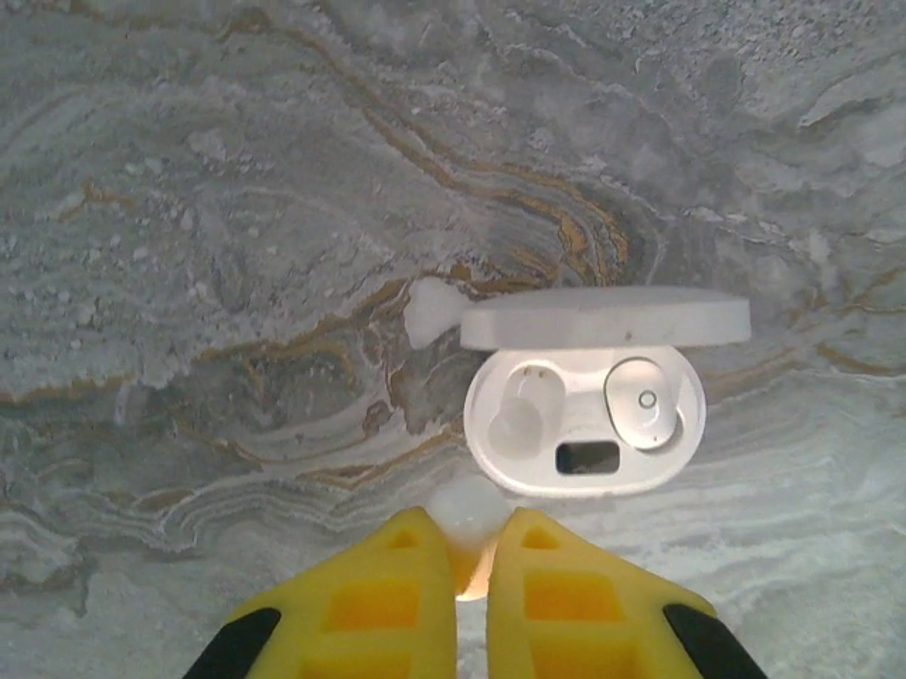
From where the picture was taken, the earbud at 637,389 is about 0.13 metres away.
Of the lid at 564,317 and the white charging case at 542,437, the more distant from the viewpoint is the white charging case.
